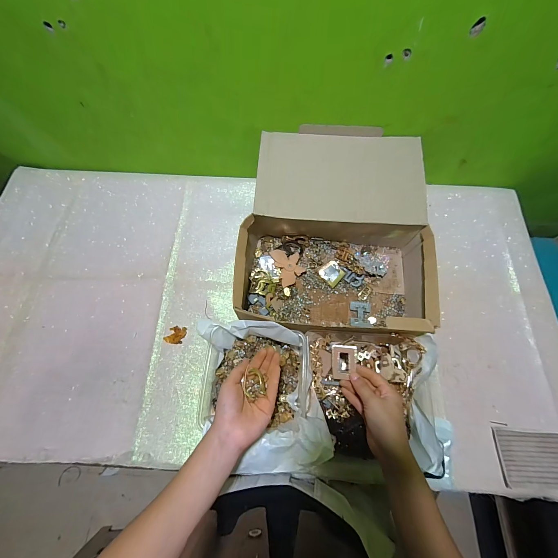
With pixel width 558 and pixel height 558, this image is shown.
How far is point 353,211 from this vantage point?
19.79 inches

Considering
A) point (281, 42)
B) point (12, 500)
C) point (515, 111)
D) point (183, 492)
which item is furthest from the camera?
point (12, 500)

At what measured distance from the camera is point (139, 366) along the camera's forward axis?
0.50 m

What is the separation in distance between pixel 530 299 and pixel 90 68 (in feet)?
2.94

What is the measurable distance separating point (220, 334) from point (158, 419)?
0.19 m

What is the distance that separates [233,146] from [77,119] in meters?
0.31

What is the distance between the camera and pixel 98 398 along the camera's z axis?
0.48 m

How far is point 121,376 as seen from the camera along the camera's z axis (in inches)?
19.36

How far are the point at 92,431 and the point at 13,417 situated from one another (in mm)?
140

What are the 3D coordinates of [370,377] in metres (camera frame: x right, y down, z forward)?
(0.135, 0.146, 0.402)

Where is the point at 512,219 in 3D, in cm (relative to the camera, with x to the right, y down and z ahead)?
(51.1, -13.0, 59.4)

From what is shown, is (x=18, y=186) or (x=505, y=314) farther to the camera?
(x=18, y=186)

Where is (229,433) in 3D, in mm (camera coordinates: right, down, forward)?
(-61, 189, 333)

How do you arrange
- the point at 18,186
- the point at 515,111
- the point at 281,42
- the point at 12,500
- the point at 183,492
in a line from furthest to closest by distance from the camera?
the point at 12,500 → the point at 18,186 → the point at 515,111 → the point at 281,42 → the point at 183,492

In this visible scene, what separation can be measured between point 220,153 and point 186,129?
0.275 feet

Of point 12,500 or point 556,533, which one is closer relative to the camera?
point 556,533

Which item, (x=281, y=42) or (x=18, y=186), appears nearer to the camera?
(x=281, y=42)

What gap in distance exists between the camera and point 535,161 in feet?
1.93

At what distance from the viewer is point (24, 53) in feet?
1.39

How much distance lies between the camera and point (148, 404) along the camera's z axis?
0.48 m

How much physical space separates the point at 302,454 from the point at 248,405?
10.6cm

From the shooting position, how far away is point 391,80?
0.44 m

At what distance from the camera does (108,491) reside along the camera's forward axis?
100.5cm
